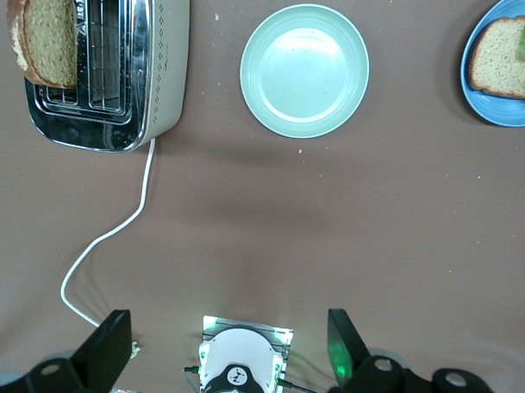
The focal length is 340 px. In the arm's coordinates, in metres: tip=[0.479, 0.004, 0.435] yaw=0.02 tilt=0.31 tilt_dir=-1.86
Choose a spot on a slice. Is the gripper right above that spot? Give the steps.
Slice: at (40, 9)
Spot straight below the gripper: (269, 130)
Gap right in the image: about -0.227 m
Gap up in the image: about 0.171 m
Image right, in the arm's axes = (cos(yaw), sin(yaw)) = (cos(0.02), sin(0.02)) = (1.000, 0.020)
Image up, in the arm's axes = (-sin(yaw), cos(yaw)) = (-0.020, 1.000)
Move = gap right * image right + gap up * image up = -0.227 * (1.000, 0.020) + 0.171 * (-0.020, 1.000) = (-0.230, 0.166) m
New position = tip + move = (0.479, 0.004) + (-0.230, 0.166) = (0.249, 0.170) m
Distance to move = sqrt((-0.230)^2 + 0.166^2) = 0.284 m
Lined up (within 0.02 m)? 0.284 >= 0.02, so no
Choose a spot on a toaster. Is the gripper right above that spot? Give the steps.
Toaster: at (133, 21)
Spot straight below the gripper: (269, 130)
Gap right in the image: about -0.141 m
Gap up in the image: about 0.158 m
Image right, in the arm's axes = (cos(yaw), sin(yaw)) = (cos(0.02), sin(0.02)) = (1.000, 0.020)
Image up, in the arm's axes = (-sin(yaw), cos(yaw)) = (-0.020, 1.000)
Move = gap right * image right + gap up * image up = -0.141 * (1.000, 0.020) + 0.158 * (-0.020, 1.000) = (-0.144, 0.155) m
New position = tip + move = (0.479, 0.004) + (-0.144, 0.155) = (0.335, 0.159) m
Distance to move = sqrt((-0.144)^2 + 0.155^2) = 0.212 m
Lined up (within 0.02 m)? 0.212 >= 0.02, so no
